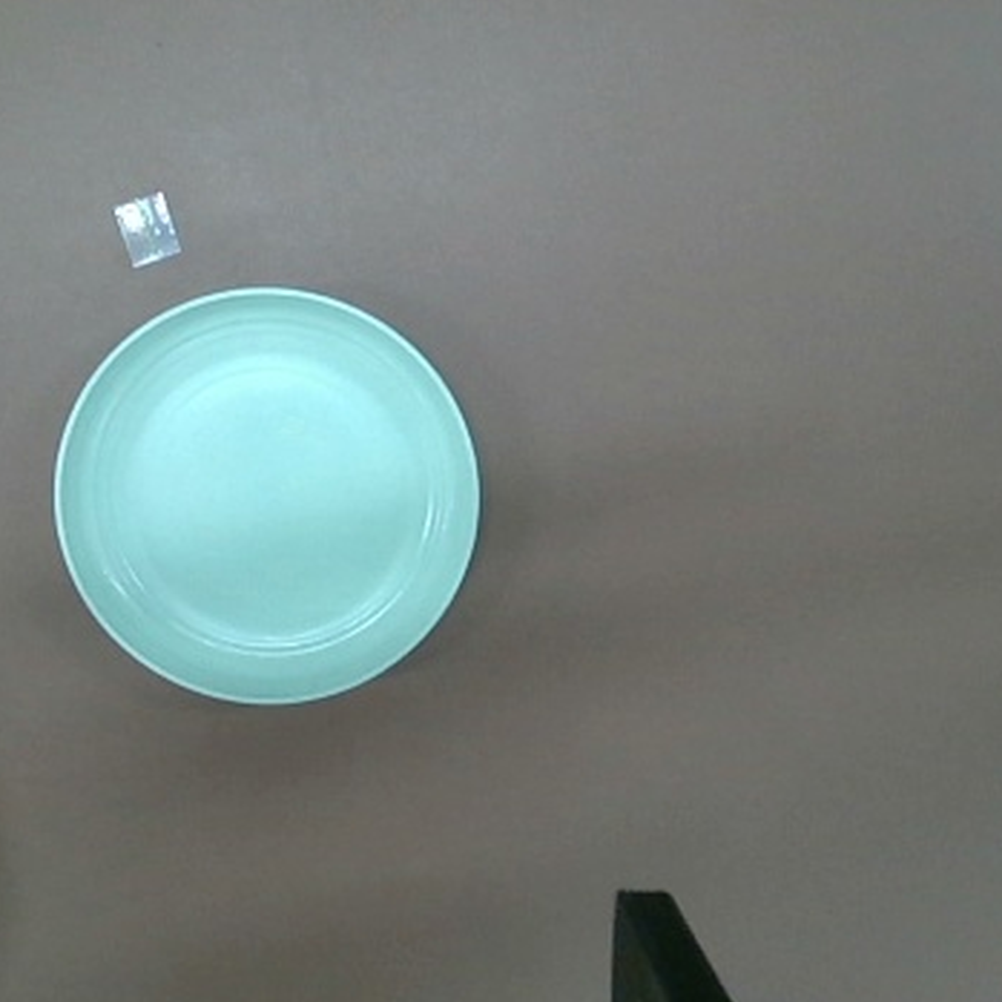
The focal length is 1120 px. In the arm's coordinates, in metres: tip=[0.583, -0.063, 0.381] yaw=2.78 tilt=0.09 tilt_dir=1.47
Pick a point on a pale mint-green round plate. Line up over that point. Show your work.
Pale mint-green round plate: pixel (265, 463)
Spot straight below the gripper: (319, 479)
Offset right in the image: about -0.026 m
Offset up in the image: about 0.008 m
Image right, in the arm's axes = (cos(yaw), sin(yaw)) = (cos(2.78), sin(2.78)) = (-0.935, 0.354)
Image up, in the arm's axes = (-sin(yaw), cos(yaw)) = (-0.354, -0.935)
Move = offset right * image right + offset up * image up = -0.026 * (-0.935, 0.354) + 0.008 * (-0.354, -0.935) = (0.021, -0.017) m
Target = tip + move = (0.583, -0.063) + (0.021, -0.017) = (0.604, -0.080) m
Distance to move = sqrt(0.021^2 + (-0.017)^2) = 0.027 m
Lined up already (within 0.02 m)? 0.027 >= 0.02, so no
